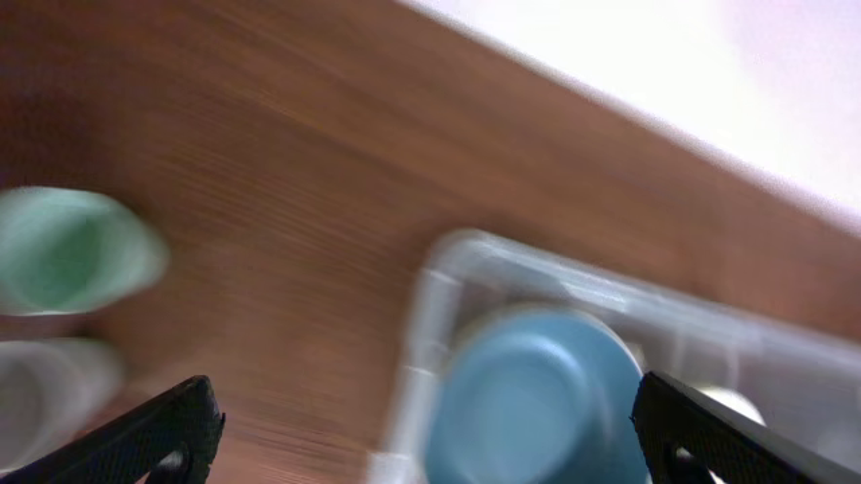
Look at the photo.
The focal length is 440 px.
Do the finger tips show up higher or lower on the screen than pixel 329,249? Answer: lower
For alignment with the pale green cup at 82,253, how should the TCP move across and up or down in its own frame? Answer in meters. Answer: left 0.261 metres; down 0.077 metres
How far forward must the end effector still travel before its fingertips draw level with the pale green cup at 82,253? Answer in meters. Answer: 0.215 metres
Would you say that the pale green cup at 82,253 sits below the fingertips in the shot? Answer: no
